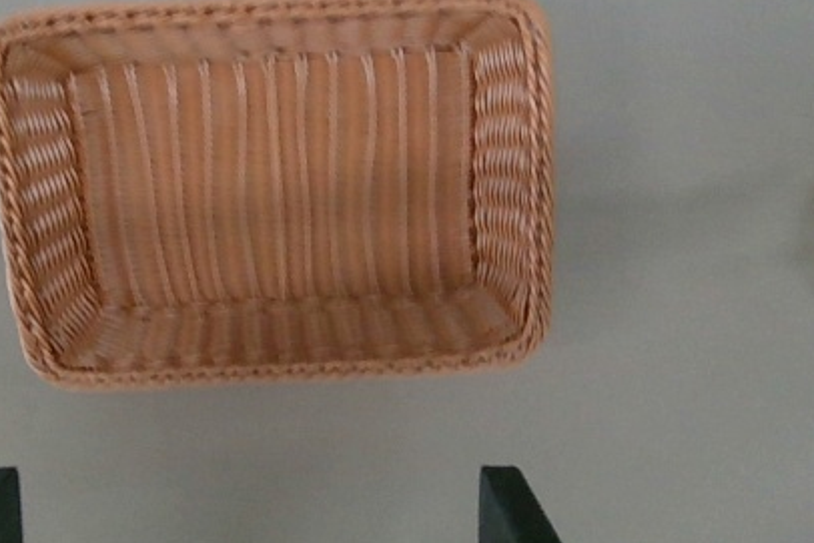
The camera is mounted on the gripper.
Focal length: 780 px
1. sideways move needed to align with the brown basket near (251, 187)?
Left 24 millimeters
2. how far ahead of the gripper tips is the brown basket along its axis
Approx. 379 millimeters
